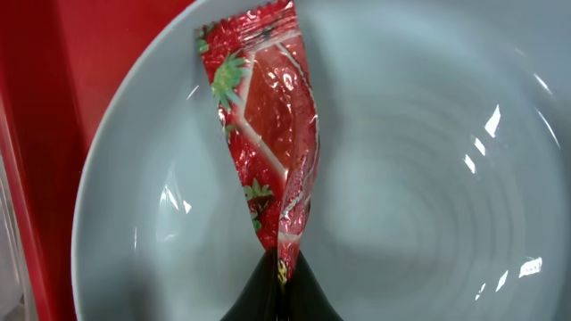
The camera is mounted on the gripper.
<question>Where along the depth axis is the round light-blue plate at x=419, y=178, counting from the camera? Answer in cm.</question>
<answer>About 10.4 centimetres.</answer>
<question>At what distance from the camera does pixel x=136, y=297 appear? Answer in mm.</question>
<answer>About 92 millimetres.</answer>
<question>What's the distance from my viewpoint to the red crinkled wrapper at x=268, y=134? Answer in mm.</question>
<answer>About 85 millimetres.</answer>
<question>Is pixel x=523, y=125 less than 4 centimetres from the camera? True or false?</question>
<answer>False.</answer>
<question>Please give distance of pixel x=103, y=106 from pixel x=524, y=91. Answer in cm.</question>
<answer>About 14.7 centimetres.</answer>
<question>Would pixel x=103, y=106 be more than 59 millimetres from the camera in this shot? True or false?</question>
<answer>True.</answer>
